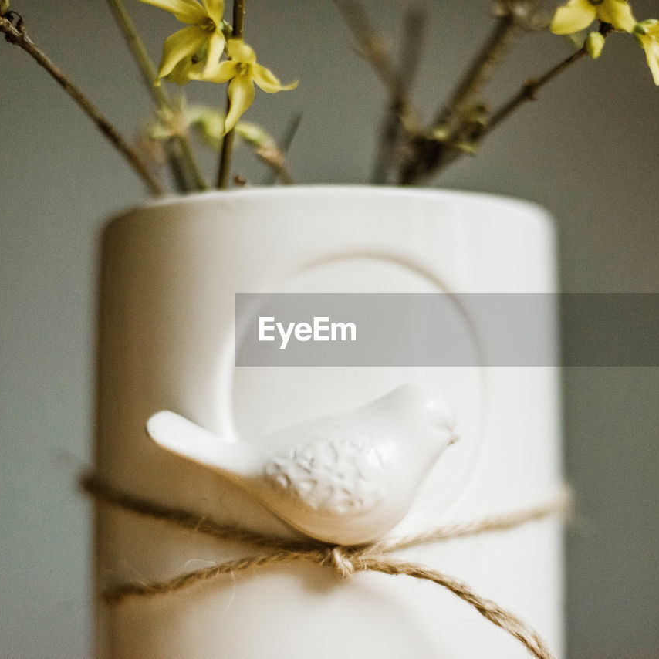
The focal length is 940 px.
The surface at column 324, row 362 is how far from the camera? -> 0.213 m
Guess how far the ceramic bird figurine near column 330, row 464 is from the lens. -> 0.193 m
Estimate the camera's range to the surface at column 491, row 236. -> 0.225 m
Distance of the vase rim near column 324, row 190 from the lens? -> 0.214 m
